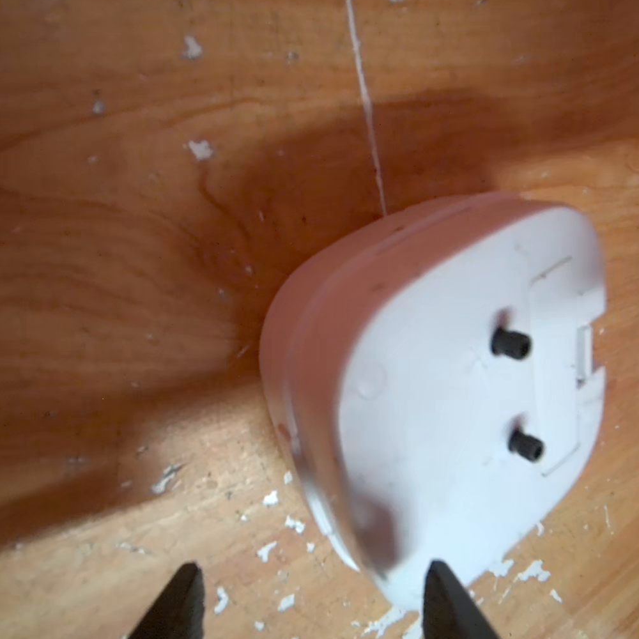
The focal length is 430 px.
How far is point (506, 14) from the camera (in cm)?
12.4
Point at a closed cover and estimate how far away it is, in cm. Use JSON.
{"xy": [556, 376], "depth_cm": 11.4}
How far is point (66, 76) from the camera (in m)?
0.08
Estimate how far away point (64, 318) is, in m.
0.09
